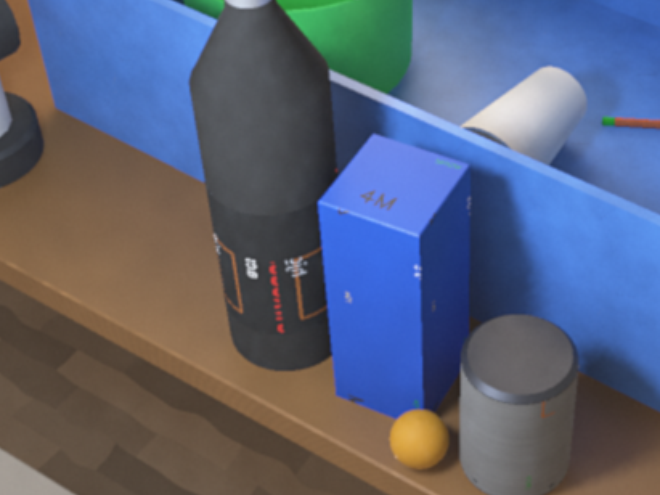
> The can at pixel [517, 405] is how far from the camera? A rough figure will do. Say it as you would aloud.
eighty-six centimetres
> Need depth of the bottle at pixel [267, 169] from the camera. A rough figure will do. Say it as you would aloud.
eighty-nine centimetres
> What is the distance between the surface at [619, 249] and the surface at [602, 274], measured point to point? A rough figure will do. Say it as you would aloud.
three centimetres
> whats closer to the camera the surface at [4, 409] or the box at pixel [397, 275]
the box at pixel [397, 275]
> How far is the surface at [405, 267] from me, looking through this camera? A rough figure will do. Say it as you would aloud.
eighty-eight centimetres
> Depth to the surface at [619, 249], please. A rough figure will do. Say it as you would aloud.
ninety-one centimetres
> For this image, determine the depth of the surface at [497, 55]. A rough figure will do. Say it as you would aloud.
one hundred twenty-seven centimetres
